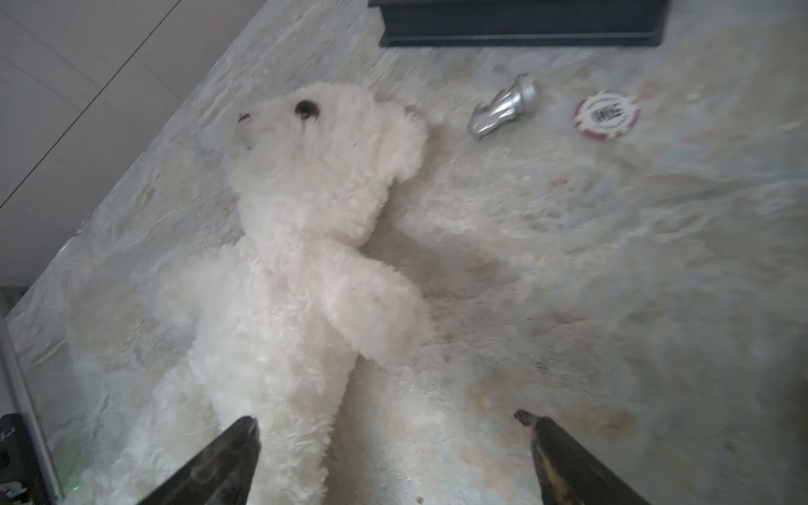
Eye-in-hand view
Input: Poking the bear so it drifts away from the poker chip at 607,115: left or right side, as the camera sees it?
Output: Right.
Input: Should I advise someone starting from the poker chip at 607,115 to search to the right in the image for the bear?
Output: No.
